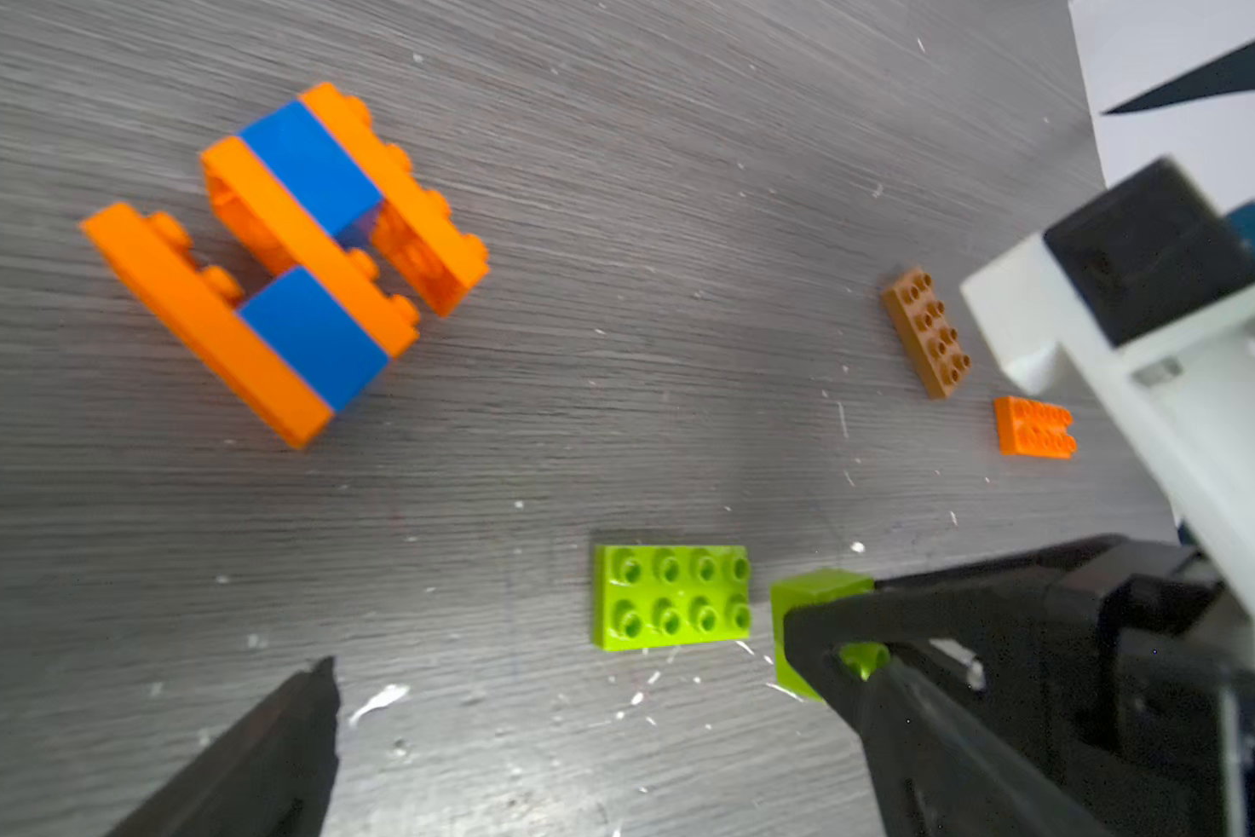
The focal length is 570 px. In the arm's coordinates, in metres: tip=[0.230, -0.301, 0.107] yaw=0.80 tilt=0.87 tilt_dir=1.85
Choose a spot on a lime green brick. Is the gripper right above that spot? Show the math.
Lime green brick: at (670, 596)
Spot straight below the gripper: (432, 634)
Gap right in the picture ≈ 0.081 m
Gap up in the picture ≈ 0.009 m
Picture right, in the arm's axes = (cos(yaw), sin(yaw)) = (cos(0.80), sin(0.80)) = (0.697, 0.717)
Picture up, in the arm's axes = (-sin(yaw), cos(yaw)) = (-0.717, 0.697)
Move = gap right · picture right + gap up · picture up = 0.081 · (0.697, 0.717) + 0.009 · (-0.717, 0.697) = (0.050, 0.064) m
Goal = tip + move = (0.230, -0.301) + (0.050, 0.064) = (0.280, -0.237) m
Length of the move = √(0.050² + 0.064²) = 0.081 m
Lined up (within 0.02 m)? 0.081 ≥ 0.02, so no
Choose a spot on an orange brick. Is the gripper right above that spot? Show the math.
Orange brick: at (943, 365)
Spot straight below the gripper: (432, 634)
Gap right in the picture ≈ 0.268 m
Gap up in the picture ≈ 0.113 m
Picture right, in the arm's axes = (cos(yaw), sin(yaw)) = (cos(0.80), sin(0.80)) = (0.697, 0.717)
Picture up, in the arm's axes = (-sin(yaw), cos(yaw)) = (-0.717, 0.697)
Move = gap right · picture right + gap up · picture up = 0.268 · (0.697, 0.717) + 0.113 · (-0.717, 0.697) = (0.106, 0.271) m
Goal = tip + move = (0.230, -0.301) + (0.106, 0.271) = (0.336, -0.030) m
Length of the move = √(0.106² + 0.271²) = 0.291 m
Lined up (within 0.02 m)? 0.291 ≥ 0.02, so no
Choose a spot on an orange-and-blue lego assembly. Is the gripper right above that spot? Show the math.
Orange-and-blue lego assembly: at (313, 191)
Spot straight below the gripper: (432, 634)
Gap right in the picture ≈ -0.047 m
Gap up in the picture ≈ 0.109 m
Picture right, in the arm's axes = (cos(yaw), sin(yaw)) = (cos(0.80), sin(0.80)) = (0.697, 0.717)
Picture up, in the arm's axes = (-sin(yaw), cos(yaw)) = (-0.717, 0.697)
Move = gap right · picture right + gap up · picture up = -0.047 · (0.697, 0.717) + 0.109 · (-0.717, 0.697) = (-0.111, 0.042) m
Goal = tip + move = (0.230, -0.301) + (-0.111, 0.042) = (0.119, -0.259) m
Length of the move = √((-0.111)² + 0.042²) = 0.119 m
Lined up (within 0.02 m)? 0.119 ≥ 0.02, so no
